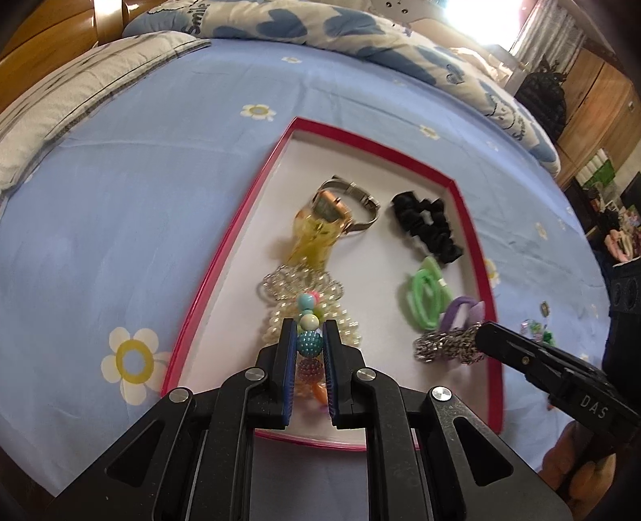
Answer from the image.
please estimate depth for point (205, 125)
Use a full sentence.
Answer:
From the viewpoint of this photo, point (205, 125) is 236 millimeters away.
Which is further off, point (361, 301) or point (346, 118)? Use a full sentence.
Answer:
Between point (361, 301) and point (346, 118), the one lying at greater depth is point (346, 118).
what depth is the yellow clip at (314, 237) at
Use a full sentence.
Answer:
The camera sees the yellow clip at (314, 237) at a depth of 161 millimeters.
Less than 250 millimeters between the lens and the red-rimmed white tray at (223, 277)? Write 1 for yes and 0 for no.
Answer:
1
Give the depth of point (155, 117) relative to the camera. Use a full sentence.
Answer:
The camera is separated from point (155, 117) by 225 millimeters.
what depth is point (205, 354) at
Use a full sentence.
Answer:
Point (205, 354) is at a depth of 122 millimeters.
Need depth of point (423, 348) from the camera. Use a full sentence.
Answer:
The photo places point (423, 348) at a depth of 160 millimeters.
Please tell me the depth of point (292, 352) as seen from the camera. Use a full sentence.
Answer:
As far as I can tell, point (292, 352) is 96 millimeters from the camera.
